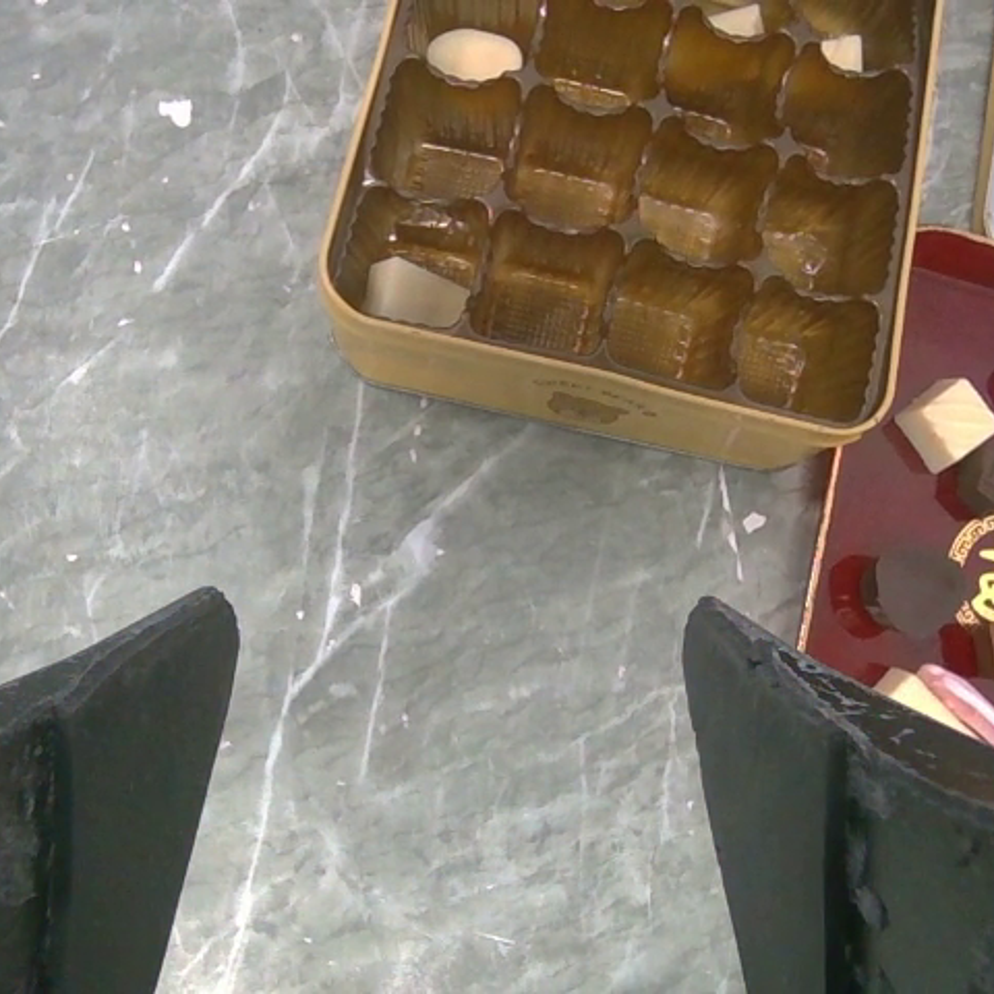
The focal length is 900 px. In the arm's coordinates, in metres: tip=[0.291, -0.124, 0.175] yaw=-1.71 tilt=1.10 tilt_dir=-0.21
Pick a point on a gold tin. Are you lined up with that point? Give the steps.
Gold tin: at (591, 394)
Going straight down, the gripper lands at: (405, 647)
Error right in the picture ≈ 0.054 m
Error up in the picture ≈ 0.078 m
Picture right, in the arm's axes = (cos(yaw), sin(yaw)) = (cos(-1.71), sin(-1.71)) = (-0.139, -0.990)
Picture up, in the arm's axes = (-sin(yaw), cos(yaw)) = (0.990, -0.139)
Move = error right × picture right + error up × picture up = 0.054 × (-0.139, -0.990) + 0.078 × (0.990, -0.139) = (0.070, -0.064) m
Target = tip + move = (0.291, -0.124) + (0.070, -0.064) = (0.361, -0.188) m
Length of the move = √(0.070² + (-0.064)²) = 0.095 m
Lined up (within 0.02 m)? 0.095 ≥ 0.02, so no
